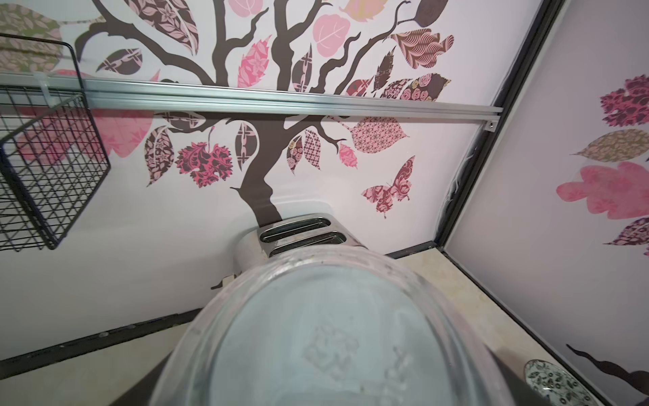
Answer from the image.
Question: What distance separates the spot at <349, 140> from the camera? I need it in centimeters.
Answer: 49.5

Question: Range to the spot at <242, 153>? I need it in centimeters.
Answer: 40.4

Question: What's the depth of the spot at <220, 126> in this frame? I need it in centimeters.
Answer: 36.6

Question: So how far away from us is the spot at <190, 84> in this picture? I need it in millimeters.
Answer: 318

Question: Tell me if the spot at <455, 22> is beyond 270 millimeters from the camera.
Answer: Yes.

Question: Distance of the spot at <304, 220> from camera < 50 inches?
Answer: Yes.

